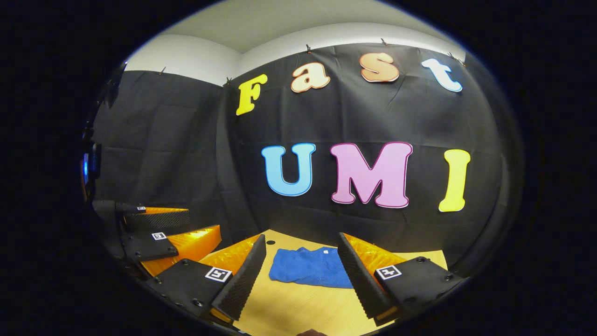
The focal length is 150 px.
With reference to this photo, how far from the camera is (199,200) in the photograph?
919mm

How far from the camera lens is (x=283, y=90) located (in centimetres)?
71.6

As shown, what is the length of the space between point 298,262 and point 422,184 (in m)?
0.662

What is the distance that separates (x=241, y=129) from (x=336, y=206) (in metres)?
0.800

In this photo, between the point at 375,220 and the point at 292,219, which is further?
the point at 292,219

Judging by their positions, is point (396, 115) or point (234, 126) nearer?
point (396, 115)

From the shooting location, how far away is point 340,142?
634mm

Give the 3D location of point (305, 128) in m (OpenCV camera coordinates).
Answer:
(0.029, -0.241, 0.708)

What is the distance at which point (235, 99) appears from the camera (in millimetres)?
912

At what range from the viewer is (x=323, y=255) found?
630 millimetres

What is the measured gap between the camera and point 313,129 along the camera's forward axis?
694 mm

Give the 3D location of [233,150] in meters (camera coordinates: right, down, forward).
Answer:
(-0.464, -0.173, 0.969)

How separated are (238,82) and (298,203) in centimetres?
107.3

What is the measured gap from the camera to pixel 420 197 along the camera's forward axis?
462 mm

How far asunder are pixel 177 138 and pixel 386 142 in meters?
1.252

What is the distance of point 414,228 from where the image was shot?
481 millimetres

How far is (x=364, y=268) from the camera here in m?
0.070

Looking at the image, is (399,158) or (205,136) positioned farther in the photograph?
(205,136)

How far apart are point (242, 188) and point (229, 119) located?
583mm

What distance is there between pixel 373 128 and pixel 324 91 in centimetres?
31.0

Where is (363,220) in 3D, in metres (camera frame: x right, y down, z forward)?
(0.301, 0.259, 0.621)
